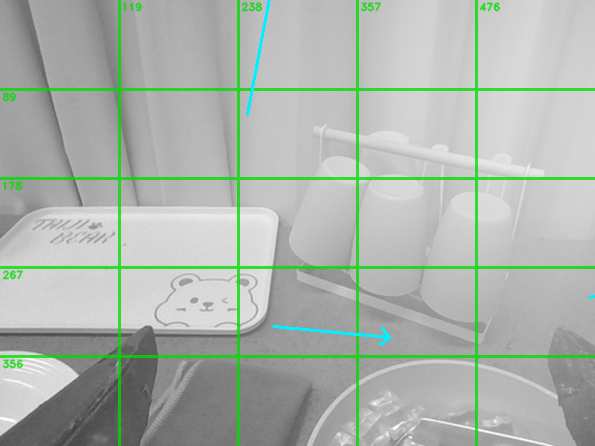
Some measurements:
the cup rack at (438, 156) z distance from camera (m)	0.510
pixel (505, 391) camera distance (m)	0.331
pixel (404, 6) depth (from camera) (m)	0.567
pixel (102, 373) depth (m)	0.082
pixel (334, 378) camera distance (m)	0.458
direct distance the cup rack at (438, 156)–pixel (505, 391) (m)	0.262
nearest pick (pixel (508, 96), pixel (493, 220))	pixel (493, 220)
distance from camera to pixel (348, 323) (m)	0.529
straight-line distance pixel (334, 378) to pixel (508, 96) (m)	0.414
